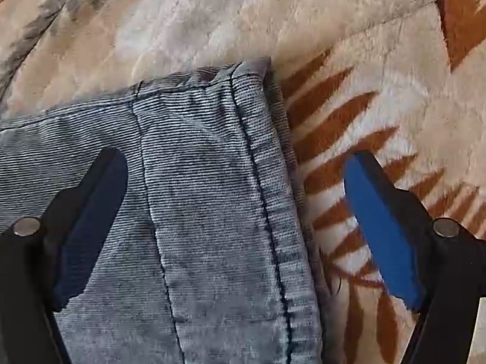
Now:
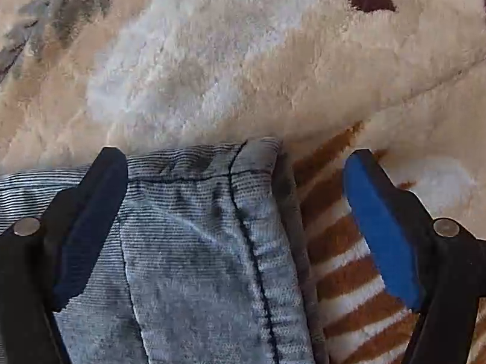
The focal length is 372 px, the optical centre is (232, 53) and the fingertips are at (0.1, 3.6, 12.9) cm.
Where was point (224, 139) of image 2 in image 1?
[226, 62]
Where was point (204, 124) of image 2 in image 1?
[210, 54]
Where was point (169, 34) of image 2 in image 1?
out of view
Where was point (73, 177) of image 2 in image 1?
[104, 102]
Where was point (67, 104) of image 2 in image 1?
[98, 51]
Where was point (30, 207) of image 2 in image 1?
[64, 130]
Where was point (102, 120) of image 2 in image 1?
[128, 58]
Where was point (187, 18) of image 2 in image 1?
out of view
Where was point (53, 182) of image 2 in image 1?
[87, 106]
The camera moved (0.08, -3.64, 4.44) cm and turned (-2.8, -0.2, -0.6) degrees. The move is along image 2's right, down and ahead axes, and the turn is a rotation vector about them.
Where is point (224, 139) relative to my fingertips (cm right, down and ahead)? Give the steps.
Match in image 1: (226, 62)
Lens distortion: small
With the camera's turn undone = (226, 62) rotated by (2.8, 0.2, 0.6) degrees = (227, 44)
Disparity in y = 44 − 139 = -95 px
Pixels from centre = 44 − 53 = -9 px
Depth = (focal length × move down − pixels from centre × move ahead) ÷ disparity = (372 × (-3.64) − (-9) × 4.44) ÷ (-95) = (-1354.08 − (-39.96)) ÷ (-95) = -1314.12 ÷ (-95) = 13.8 cm
Right of the camera = (x − centre x) × depth ÷ focal length = (224 − 232) × 13.8 ÷ 372 = -0.3 cm
Down from the camera = (y − centre y) × depth ÷ focal length = (139 − 53) × 13.8 ÷ 372 = 3.2 cm
Offset = (right, down, depth) − fingertips = (-0.3, 3.2, 13.8) − (0.1, 3.6, 12.9) = (-0.4, -0.4, 0.9) cm
Between the fingers? maybe
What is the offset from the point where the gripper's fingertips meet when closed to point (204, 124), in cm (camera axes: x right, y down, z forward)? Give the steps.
Match in image 1: (210, 54)
Lens distortion: small
With the camera's turn undone = (210, 54) rotated by (2.8, 0.2, 0.6) degrees = (211, 36)
Disparity in y = 36 − 124 = -88 px
Pixels from centre = 36 − 53 = -17 px
Depth = (focal length × move down − pixels from centre × move ahead) ÷ disparity = (372 × (-3.64) − (-17) × 4.44) ÷ (-88) = (-1354.08 − (-75.48)) ÷ (-88) = -1278.6 ÷ (-88) = 14.5 cm
Right of the camera = (x − centre x) × depth ÷ focal length = (204 − 232) × 14.5 ÷ 372 = -1.1 cm
Down from the camera = (y − centre y) × depth ÷ focal length = (124 − 53) × 14.5 ÷ 372 = 2.8 cm
Offset = (right, down, depth) − fingertips = (-1.1, 2.8, 14.5) − (0.1, 3.6, 12.9) = (-1.2, -0.8, 1.6) cm
Between the fingers? no
